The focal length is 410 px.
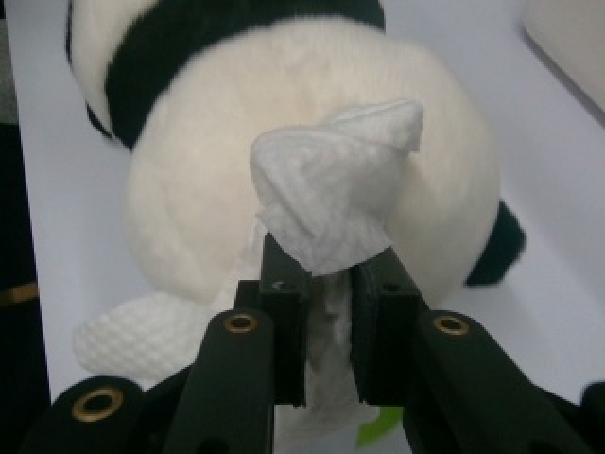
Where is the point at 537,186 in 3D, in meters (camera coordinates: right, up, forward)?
(0.134, 0.023, 0.241)

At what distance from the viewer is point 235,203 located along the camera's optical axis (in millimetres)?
95

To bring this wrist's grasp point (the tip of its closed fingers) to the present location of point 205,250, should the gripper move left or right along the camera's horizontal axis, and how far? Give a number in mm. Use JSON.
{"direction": "left", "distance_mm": 25}

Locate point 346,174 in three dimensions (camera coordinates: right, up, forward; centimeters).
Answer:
(0.9, 1.1, 8.4)

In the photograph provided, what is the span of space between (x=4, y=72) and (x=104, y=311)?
155.1 cm

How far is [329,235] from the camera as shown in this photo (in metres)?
0.085

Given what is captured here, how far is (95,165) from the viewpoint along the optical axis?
0.239 meters

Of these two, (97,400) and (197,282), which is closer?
(97,400)

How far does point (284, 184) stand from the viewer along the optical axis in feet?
0.272

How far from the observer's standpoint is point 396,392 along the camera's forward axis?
7.7 centimetres

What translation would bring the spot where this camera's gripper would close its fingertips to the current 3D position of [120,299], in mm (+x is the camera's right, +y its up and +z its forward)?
(-92, -29, 83)

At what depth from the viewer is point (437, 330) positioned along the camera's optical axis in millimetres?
69

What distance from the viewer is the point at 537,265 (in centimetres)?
21.4

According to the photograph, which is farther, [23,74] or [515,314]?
[23,74]

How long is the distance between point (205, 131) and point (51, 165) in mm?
166

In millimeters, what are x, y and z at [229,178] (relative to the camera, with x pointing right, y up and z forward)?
(-18, 12, 98)

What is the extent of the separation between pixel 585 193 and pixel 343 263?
21.6 centimetres

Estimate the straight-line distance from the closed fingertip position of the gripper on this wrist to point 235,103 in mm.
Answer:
53

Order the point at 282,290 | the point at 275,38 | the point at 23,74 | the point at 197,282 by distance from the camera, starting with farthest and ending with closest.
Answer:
the point at 23,74 → the point at 275,38 → the point at 197,282 → the point at 282,290

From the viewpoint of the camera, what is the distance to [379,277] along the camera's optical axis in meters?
0.079

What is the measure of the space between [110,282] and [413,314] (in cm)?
17.1

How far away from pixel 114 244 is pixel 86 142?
0.080m

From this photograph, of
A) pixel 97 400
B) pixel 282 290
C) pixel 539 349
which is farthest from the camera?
pixel 539 349

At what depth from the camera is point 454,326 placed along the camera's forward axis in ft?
0.232

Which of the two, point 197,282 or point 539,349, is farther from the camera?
point 539,349

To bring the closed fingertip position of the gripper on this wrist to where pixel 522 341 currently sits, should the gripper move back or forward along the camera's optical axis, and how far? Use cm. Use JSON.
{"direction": "forward", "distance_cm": 8.0}

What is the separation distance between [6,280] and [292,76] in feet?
0.973
